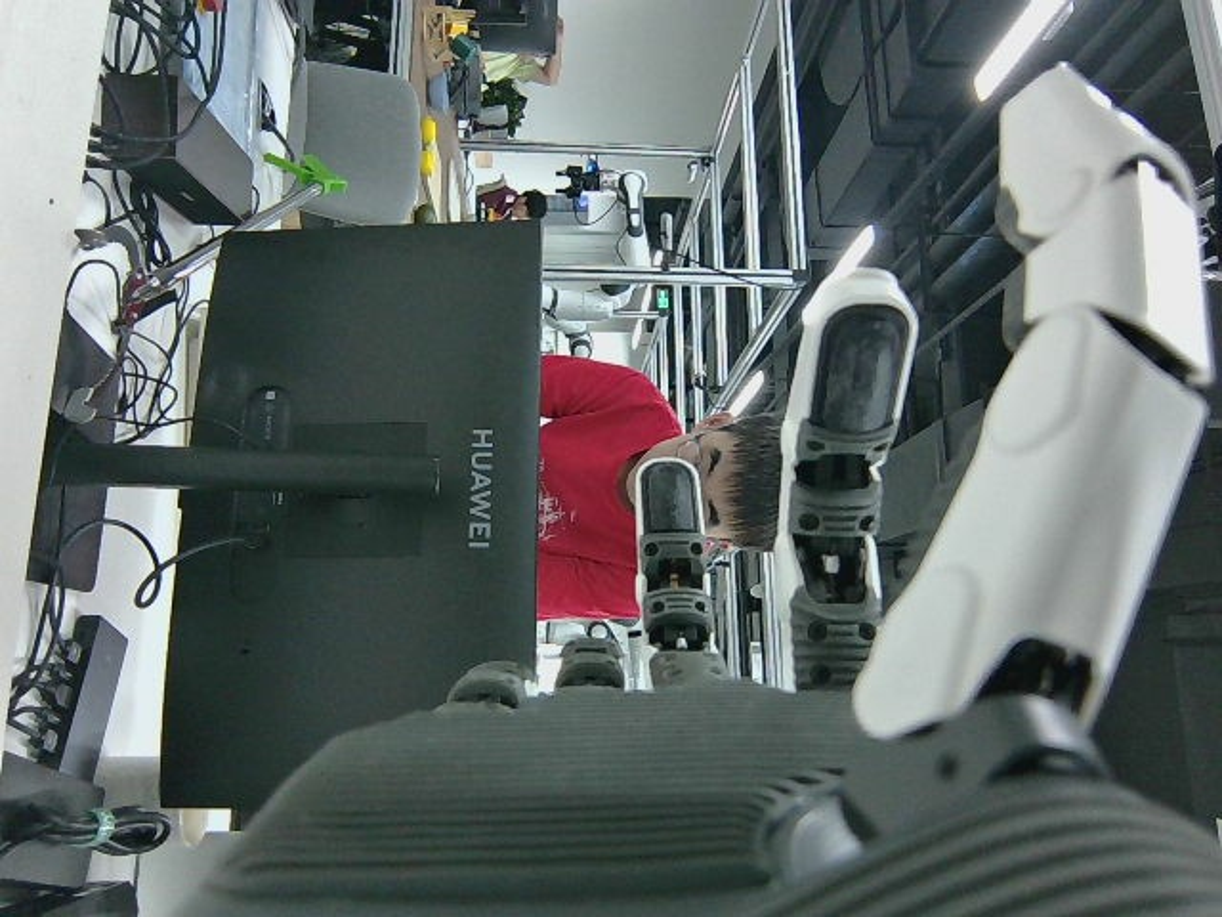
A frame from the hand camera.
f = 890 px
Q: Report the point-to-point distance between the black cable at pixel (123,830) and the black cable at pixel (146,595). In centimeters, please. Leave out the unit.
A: 27.2
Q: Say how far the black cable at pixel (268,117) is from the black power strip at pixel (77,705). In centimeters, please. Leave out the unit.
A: 86.8
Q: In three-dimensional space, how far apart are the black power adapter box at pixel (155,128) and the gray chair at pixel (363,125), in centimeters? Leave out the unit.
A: 124.8
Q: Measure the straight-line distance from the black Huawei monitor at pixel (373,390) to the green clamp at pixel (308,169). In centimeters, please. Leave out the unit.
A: 68.5
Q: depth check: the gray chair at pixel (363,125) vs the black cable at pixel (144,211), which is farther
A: gray chair
